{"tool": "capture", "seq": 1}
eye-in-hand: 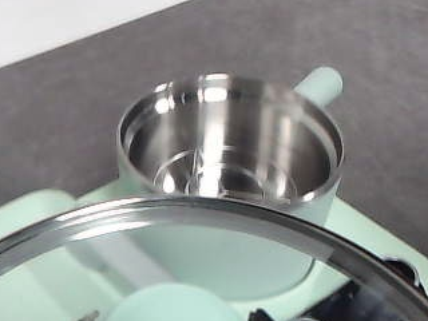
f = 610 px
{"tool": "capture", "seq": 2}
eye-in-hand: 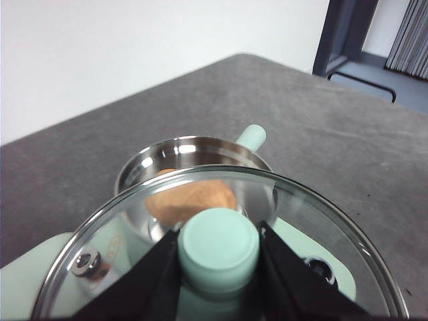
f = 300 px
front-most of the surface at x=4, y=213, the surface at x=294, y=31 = surface at x=4, y=213
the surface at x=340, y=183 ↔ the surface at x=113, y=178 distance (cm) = 37
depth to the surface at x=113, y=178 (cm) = 49
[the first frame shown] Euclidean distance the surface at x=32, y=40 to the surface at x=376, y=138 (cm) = 43
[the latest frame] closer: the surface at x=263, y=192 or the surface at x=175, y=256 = surface at x=175, y=256
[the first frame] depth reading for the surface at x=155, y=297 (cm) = 10
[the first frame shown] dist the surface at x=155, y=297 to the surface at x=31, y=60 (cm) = 71
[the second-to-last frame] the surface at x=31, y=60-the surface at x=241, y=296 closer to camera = surface at x=241, y=296
